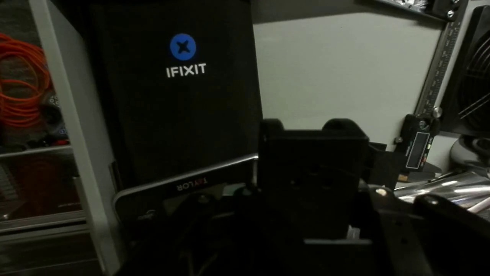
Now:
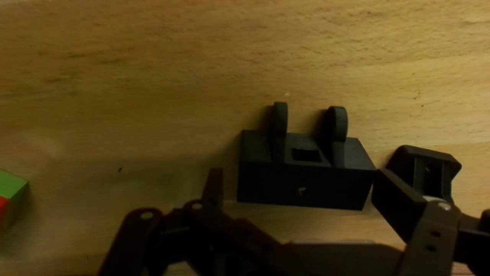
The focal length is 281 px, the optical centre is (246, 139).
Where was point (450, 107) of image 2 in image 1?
out of view
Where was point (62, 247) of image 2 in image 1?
out of view
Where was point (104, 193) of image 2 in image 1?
out of view
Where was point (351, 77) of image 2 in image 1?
out of view
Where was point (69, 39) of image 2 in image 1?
out of view
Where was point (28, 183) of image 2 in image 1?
out of view
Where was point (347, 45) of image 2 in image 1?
out of view
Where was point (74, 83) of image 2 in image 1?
out of view
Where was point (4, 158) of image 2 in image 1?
out of view
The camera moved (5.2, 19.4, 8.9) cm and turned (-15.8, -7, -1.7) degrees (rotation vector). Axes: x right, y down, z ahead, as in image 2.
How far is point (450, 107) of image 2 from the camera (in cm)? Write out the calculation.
In image 1: out of view, so can't triangulate
Depth by eye ≈ 17.0 cm
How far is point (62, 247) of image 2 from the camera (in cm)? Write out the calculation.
In image 1: out of view, so can't triangulate
Depth by eye ≈ 24.9 cm
